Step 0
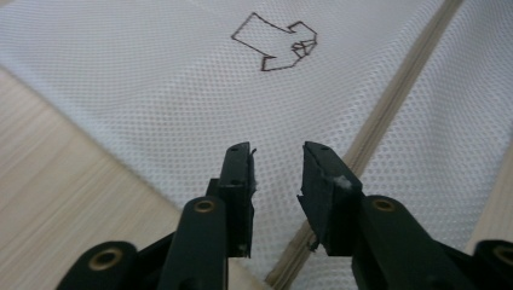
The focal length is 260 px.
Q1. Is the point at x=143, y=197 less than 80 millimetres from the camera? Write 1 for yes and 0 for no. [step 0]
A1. 0

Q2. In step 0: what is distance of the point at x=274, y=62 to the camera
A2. 203 millimetres or so.

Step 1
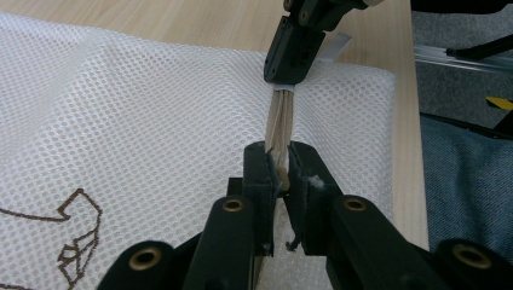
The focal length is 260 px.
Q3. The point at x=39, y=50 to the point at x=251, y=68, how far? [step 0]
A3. Best guess: 168 millimetres.

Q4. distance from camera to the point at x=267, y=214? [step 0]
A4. 148 millimetres, roughly.

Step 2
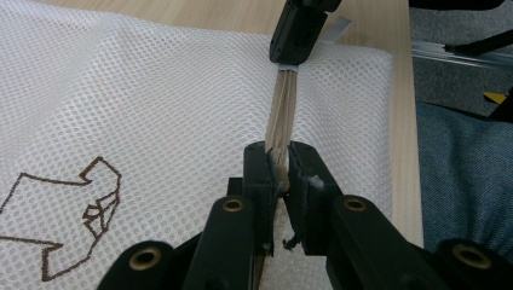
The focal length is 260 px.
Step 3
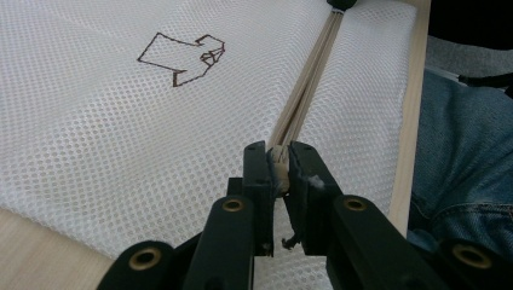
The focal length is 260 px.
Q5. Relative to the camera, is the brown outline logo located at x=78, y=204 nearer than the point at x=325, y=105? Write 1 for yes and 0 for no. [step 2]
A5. 1

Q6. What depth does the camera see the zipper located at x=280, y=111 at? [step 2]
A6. Maybe 168 millimetres.

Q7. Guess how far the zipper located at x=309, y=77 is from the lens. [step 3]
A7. Looks like 210 millimetres.

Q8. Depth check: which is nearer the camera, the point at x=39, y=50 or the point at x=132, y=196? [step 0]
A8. The point at x=132, y=196 is in front.

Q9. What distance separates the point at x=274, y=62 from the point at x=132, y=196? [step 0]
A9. I get 137 millimetres.

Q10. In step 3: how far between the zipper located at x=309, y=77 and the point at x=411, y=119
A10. Around 86 millimetres, point to point.

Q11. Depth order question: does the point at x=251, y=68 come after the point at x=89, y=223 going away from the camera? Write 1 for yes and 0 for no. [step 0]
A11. 1

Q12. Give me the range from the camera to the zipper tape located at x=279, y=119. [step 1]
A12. Roughly 162 millimetres.

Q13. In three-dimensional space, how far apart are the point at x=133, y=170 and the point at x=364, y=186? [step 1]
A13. It's about 128 millimetres.

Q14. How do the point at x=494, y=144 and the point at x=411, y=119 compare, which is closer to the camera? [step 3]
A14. It's the point at x=411, y=119.

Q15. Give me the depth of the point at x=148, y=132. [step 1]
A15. Its depth is about 162 millimetres.

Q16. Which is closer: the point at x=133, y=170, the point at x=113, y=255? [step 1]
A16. The point at x=113, y=255.

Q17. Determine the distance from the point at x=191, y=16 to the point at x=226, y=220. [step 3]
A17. I'd say 224 millimetres.

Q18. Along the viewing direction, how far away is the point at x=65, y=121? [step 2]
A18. That's 164 millimetres.

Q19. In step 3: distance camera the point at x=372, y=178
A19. I'd say 174 millimetres.

